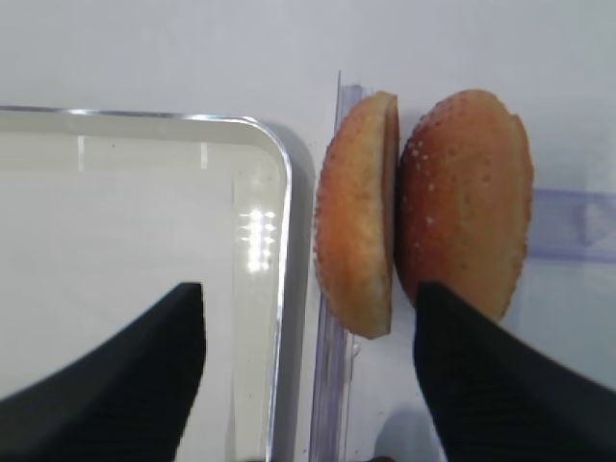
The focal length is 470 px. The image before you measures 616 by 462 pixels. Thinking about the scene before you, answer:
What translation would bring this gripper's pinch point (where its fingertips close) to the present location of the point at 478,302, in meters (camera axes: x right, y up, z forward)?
(0.053, -0.002, 0.026)

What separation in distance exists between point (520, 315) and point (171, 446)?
0.616ft

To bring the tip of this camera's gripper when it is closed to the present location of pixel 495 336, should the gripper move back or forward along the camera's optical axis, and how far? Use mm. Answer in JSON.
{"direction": "back", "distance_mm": 33}

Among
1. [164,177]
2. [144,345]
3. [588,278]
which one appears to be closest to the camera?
[144,345]

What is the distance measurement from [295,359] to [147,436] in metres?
0.169

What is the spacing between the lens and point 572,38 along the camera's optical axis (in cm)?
22.8

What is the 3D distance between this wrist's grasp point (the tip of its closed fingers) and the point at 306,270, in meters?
0.124

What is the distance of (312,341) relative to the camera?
246mm

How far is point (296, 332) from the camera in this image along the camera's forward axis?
0.810 ft

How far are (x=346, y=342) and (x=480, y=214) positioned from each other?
12.5cm

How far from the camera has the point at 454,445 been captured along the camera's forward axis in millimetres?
96

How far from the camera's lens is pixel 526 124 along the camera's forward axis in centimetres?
23.1

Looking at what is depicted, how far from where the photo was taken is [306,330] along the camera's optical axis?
24.7 centimetres

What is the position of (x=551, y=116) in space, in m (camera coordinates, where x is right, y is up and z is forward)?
(0.117, 0.048, 0.229)

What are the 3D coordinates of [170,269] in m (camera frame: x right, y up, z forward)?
(-0.076, -0.029, 0.256)

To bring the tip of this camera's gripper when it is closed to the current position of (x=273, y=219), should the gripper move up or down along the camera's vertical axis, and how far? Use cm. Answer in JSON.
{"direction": "up", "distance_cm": 2.3}

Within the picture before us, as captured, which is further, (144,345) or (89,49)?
(89,49)

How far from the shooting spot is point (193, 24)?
254 millimetres

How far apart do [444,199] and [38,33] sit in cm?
24.8

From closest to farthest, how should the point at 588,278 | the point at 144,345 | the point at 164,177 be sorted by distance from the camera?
the point at 144,345, the point at 588,278, the point at 164,177

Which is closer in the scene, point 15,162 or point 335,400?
point 335,400

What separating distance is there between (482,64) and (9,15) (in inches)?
10.32

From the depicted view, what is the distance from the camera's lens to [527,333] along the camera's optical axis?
0.761 feet

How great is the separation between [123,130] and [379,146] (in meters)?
0.162

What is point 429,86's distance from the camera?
0.781ft

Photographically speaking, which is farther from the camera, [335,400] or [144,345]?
[335,400]

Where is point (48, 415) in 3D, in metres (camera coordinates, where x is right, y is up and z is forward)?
(-0.035, -0.026, 0.063)
